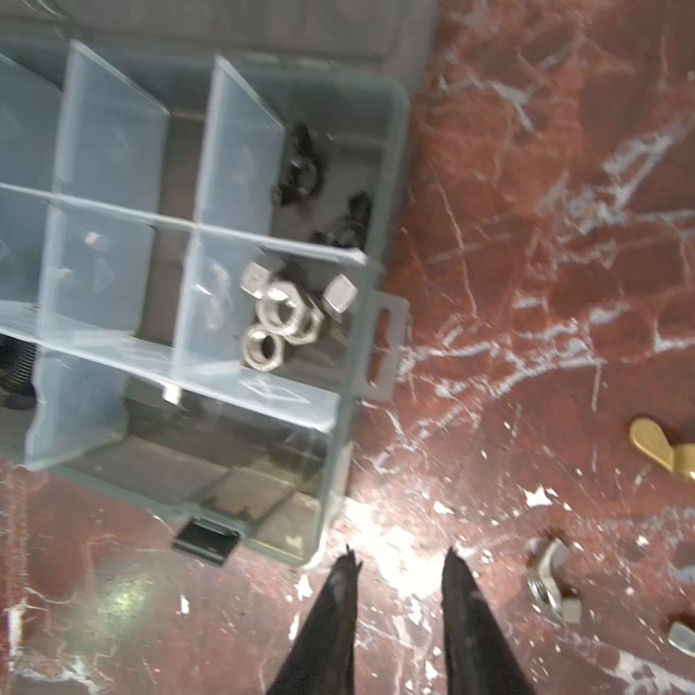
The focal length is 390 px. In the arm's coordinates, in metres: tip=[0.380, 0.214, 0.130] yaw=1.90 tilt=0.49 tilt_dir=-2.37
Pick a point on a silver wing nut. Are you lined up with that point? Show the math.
Silver wing nut: pixel (549, 584)
Spot straight below the gripper: (439, 445)
Error right in the picture ≈ 0.054 m
Error up in the picture ≈ -0.058 m
Picture right, in the arm's axes = (cos(yaw), sin(yaw)) = (cos(1.90), sin(1.90)) = (-0.323, 0.946)
Picture up, in the arm's axes = (-sin(yaw), cos(yaw)) = (-0.946, -0.323)
Move = error right × picture right + error up × picture up = 0.054 × (-0.323, 0.946) + (-0.058) × (-0.946, -0.323) = (0.037, 0.070) m
New position = tip + move = (0.380, 0.214) + (0.037, 0.070) = (0.417, 0.284) m
Length of the move = √(0.037² + 0.070²) = 0.079 m
Lined up (within 0.02 m)? 0.079 ≥ 0.02, so no
